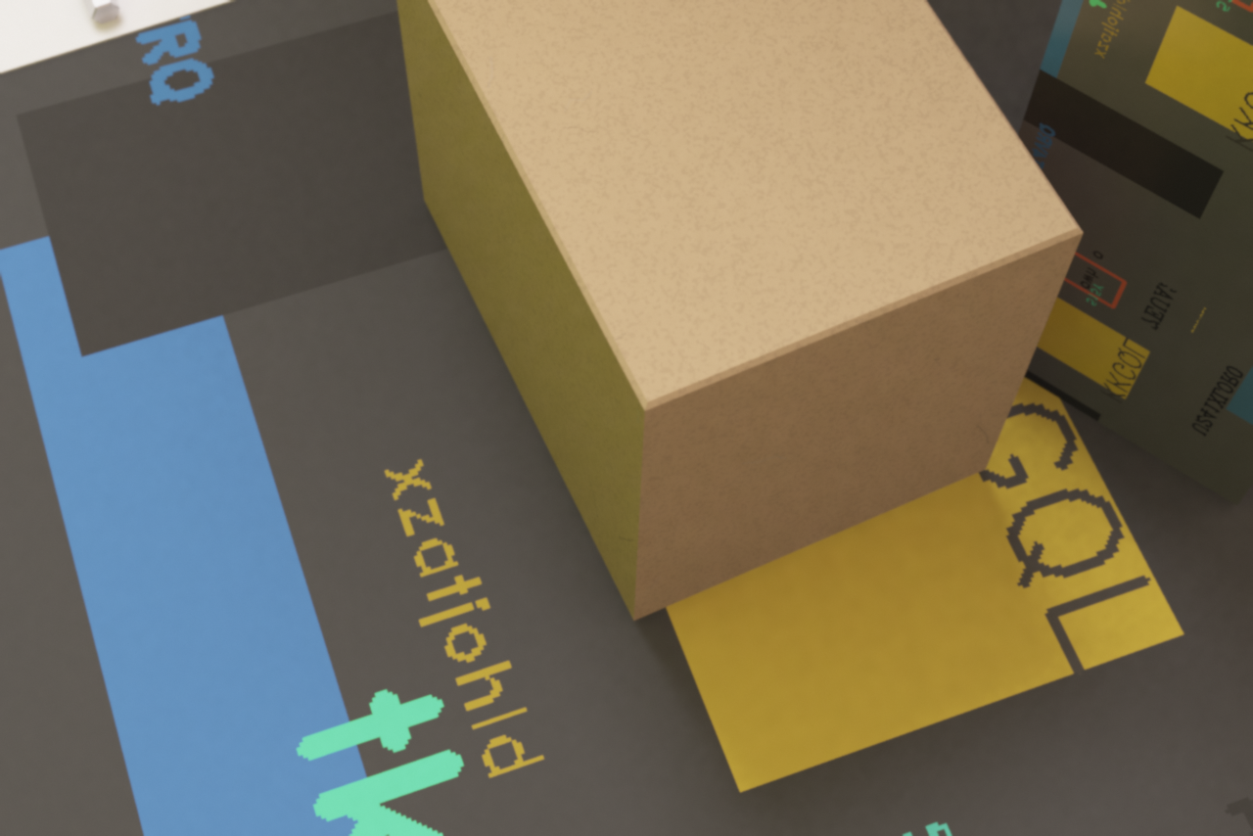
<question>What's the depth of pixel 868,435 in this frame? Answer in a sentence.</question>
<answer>Pixel 868,435 sits about 0.326 meters away.</answer>
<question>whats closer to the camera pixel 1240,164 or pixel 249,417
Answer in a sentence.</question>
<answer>Pixel 1240,164 is closer.</answer>
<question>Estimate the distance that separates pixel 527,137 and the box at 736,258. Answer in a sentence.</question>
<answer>I'd say 0.039 meters.</answer>
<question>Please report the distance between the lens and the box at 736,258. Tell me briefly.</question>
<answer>Roughly 0.291 meters.</answer>
